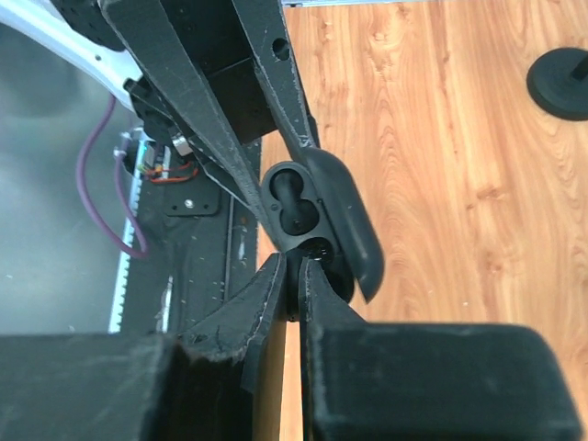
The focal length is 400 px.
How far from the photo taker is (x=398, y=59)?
0.550 meters

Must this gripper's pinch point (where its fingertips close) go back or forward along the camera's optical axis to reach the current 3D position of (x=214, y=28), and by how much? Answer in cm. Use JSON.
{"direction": "forward", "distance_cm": 2.9}

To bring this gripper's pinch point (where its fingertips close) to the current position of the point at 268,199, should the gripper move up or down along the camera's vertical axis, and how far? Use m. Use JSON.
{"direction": "up", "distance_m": 0.026}

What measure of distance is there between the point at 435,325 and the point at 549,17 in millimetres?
697

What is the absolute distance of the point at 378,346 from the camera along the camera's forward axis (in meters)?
0.033

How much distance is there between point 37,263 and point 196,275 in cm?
20.3

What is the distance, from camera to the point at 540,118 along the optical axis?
497 mm

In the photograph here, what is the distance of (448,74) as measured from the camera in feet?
1.749

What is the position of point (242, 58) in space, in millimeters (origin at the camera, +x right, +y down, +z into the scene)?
(-25, -80, 193)

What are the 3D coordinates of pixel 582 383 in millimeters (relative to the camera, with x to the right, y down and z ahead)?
(296, 168, 390)

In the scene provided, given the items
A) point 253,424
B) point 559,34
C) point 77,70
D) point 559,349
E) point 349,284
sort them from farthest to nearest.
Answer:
point 77,70, point 559,34, point 559,349, point 349,284, point 253,424

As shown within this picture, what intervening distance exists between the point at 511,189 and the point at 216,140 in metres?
0.422

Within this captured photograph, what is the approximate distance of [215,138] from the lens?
6.76 inches

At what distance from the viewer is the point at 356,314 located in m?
0.087

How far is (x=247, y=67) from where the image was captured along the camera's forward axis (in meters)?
0.197

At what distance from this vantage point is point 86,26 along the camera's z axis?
0.287 metres

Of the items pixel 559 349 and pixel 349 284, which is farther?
pixel 559 349

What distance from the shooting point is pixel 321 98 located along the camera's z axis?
54.0 centimetres

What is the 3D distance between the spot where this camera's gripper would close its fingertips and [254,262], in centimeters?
33.1

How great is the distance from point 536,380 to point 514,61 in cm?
62.2

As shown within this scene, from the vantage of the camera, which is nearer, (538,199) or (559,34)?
(538,199)

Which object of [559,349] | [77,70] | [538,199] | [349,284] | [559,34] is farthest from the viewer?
[77,70]

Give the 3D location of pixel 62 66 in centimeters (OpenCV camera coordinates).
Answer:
(-34.8, -23.2, 60.3)

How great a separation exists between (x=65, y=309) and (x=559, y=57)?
70.3 centimetres

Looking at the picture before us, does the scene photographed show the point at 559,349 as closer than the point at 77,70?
Yes

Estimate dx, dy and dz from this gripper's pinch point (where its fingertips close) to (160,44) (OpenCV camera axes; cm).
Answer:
(-5.4, -8.8, 1.0)

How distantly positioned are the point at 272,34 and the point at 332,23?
0.475 m
